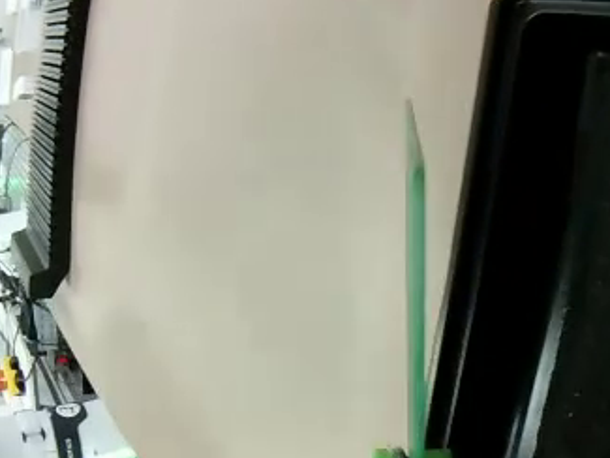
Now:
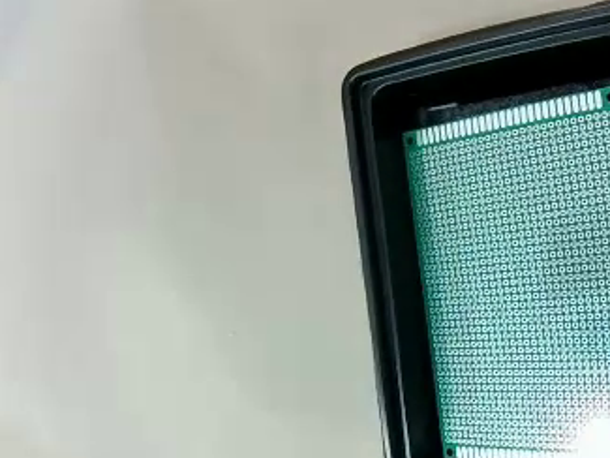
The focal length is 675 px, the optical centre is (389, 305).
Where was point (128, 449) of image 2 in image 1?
[234, 378]
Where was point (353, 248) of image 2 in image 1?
hidden
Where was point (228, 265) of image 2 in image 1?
[357, 213]
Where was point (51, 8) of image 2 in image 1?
out of view
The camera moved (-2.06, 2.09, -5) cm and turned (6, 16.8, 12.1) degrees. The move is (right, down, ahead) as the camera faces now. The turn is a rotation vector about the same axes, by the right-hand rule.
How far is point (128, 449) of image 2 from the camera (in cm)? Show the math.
Same point in image 1: (234, 378)
Lens distortion: too large to triangulate
Depth by eye ≈ 38.1 cm
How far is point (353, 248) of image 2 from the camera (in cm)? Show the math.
Same point in image 1: hidden, so can't triangulate
Depth by eye ≈ 26.8 cm
